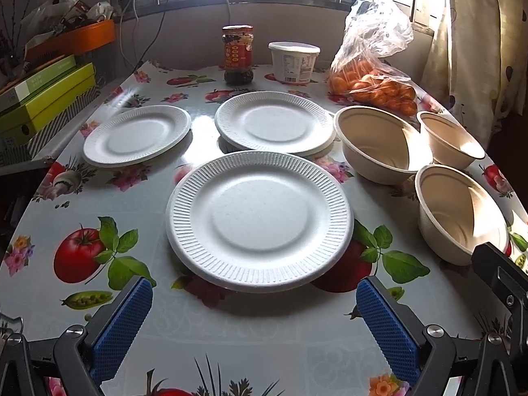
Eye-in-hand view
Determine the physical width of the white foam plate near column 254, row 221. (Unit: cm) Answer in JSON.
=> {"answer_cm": 16.9}
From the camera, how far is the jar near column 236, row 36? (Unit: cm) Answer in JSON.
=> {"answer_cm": 42.6}
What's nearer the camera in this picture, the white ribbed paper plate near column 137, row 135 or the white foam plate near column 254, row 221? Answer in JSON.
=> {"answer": "white foam plate"}
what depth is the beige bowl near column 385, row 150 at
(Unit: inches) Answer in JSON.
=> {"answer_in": 11.9}
